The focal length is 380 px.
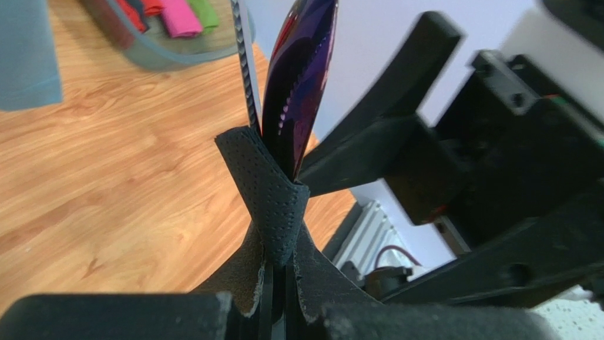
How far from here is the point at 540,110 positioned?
148mm

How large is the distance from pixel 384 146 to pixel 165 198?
344mm

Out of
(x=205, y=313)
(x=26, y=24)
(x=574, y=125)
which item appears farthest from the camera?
(x=26, y=24)

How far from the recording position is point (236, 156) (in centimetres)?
9.8

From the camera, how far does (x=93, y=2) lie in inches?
18.00

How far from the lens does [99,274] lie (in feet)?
1.234

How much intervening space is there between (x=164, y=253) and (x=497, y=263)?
383 mm

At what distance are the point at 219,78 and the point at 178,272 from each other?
1.100 ft

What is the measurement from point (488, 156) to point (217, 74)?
0.539 m

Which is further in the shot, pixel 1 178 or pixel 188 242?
pixel 188 242

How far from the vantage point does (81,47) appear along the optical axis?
461 mm

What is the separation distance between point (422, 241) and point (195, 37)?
63.1 centimetres

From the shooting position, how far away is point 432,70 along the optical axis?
0.172m

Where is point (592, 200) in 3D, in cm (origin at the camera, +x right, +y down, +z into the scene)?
(9.2, 1.0, 12.5)

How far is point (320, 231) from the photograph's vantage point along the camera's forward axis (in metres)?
0.681

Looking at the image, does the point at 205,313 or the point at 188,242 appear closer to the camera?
the point at 205,313

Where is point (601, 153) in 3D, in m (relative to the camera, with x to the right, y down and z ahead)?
(0.101, -0.005, 0.133)

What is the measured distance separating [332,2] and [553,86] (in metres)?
0.116

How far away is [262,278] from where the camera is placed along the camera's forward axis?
86 millimetres

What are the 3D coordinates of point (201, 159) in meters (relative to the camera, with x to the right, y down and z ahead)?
(-0.144, -0.015, 0.539)

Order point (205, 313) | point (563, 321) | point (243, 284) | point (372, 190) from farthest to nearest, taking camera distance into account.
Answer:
point (563, 321) → point (372, 190) → point (243, 284) → point (205, 313)

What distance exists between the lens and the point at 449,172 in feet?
0.619

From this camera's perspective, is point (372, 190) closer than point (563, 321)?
Yes
